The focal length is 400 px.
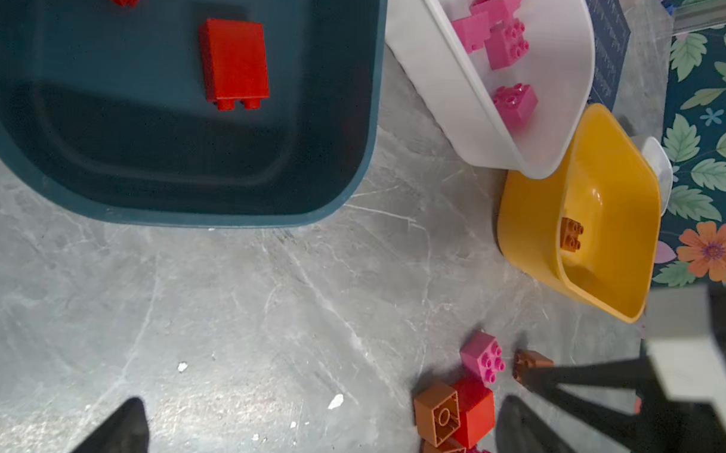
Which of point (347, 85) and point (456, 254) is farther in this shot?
point (456, 254)

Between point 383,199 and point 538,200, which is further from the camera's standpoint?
point 538,200

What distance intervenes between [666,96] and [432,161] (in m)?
0.596

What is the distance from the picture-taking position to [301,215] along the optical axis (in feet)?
0.596

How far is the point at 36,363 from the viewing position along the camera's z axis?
0.178 metres

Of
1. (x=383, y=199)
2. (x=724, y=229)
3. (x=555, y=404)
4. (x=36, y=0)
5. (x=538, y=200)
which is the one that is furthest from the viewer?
(x=724, y=229)

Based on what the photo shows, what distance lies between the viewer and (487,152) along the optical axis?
31.9cm

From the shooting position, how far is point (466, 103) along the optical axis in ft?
0.932

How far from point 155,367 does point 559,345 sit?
1.504 feet

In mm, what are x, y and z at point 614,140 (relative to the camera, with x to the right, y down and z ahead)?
(256, -84, 423)

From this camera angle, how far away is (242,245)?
0.236m

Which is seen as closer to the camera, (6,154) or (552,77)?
(6,154)

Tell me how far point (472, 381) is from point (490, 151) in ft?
0.645

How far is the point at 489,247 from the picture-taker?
0.399 meters

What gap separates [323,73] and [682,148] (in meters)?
0.751

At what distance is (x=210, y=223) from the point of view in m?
0.155

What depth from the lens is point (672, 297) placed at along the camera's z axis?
6.31 inches

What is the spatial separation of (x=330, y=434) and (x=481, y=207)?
0.732 ft

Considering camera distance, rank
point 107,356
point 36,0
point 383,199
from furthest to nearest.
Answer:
point 383,199 > point 107,356 > point 36,0

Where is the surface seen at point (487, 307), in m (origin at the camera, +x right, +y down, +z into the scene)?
(0.118, 0.071, 0.405)

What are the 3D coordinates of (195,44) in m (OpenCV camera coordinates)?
(-0.090, -0.092, 0.201)

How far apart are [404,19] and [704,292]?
7.89 inches

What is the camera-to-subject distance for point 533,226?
14.40 inches
